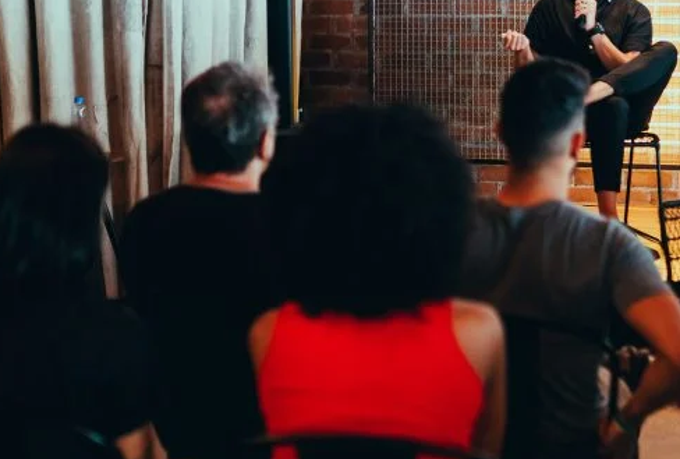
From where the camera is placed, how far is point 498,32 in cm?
678

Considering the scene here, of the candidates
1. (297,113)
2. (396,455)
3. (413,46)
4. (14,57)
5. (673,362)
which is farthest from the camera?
(413,46)

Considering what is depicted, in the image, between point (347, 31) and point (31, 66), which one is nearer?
point (31, 66)

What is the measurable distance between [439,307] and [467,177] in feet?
0.60

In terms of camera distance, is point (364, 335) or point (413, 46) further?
point (413, 46)

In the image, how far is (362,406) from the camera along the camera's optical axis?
1.95 m

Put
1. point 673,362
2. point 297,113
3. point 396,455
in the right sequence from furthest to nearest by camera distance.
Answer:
1. point 297,113
2. point 673,362
3. point 396,455

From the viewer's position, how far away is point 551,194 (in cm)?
261

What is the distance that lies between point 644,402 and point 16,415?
114 cm

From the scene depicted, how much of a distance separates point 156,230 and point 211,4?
92.6 inches

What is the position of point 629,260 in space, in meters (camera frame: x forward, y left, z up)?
(2.49, -0.47, -0.05)

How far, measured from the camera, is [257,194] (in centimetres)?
268

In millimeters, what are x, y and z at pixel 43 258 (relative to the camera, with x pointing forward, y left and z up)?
(2107, 412, -41)

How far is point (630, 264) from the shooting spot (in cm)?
248

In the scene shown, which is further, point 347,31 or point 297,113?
point 347,31

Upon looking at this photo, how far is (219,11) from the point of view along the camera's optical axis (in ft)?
16.2

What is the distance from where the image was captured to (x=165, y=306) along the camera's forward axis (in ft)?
8.55

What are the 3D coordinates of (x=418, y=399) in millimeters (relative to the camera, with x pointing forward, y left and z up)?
(1945, -99, -215)

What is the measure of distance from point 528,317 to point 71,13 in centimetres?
240

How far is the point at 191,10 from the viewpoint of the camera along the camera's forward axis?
4.75 meters

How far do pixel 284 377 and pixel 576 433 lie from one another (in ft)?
2.48

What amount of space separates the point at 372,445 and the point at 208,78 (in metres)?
1.22

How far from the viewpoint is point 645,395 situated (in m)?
2.57
